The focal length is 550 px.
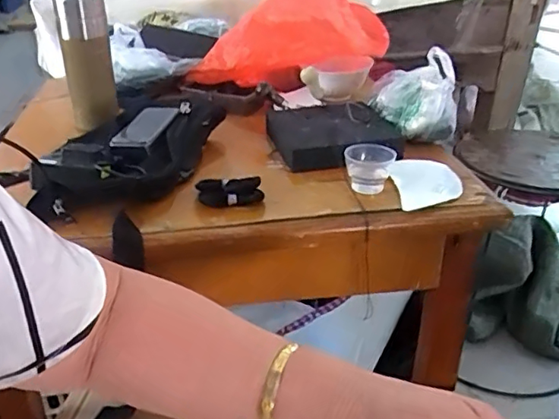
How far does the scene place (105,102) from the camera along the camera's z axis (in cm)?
78.8

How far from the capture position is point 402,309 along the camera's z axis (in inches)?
40.47

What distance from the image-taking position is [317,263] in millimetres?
612

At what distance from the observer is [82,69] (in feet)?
2.540

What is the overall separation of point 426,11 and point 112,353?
1006 mm

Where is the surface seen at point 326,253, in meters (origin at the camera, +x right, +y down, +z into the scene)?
(0.050, 0.047, 0.603)

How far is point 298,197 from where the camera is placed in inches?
25.21

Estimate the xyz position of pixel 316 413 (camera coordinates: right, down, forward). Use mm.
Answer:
(22, 122, 333)

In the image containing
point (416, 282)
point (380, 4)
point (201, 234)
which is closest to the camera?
point (201, 234)

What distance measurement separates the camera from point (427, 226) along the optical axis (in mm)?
601

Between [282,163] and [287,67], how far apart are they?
0.872 ft

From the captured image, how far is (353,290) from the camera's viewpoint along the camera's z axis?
0.649 metres

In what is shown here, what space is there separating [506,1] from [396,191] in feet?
2.381

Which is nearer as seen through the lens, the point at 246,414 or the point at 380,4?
the point at 246,414

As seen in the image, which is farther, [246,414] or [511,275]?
[511,275]

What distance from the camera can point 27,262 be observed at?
0.963 feet

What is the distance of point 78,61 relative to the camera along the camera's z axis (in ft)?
2.532

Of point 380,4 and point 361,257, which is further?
point 380,4

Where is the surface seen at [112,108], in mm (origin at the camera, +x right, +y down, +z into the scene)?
(-245, -148, 791)

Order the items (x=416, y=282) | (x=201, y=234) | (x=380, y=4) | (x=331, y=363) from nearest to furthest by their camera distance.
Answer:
(x=331, y=363) → (x=201, y=234) → (x=416, y=282) → (x=380, y=4)

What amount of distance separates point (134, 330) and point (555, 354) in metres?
1.055

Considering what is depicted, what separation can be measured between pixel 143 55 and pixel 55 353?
27.67 inches

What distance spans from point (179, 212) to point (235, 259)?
0.080 meters
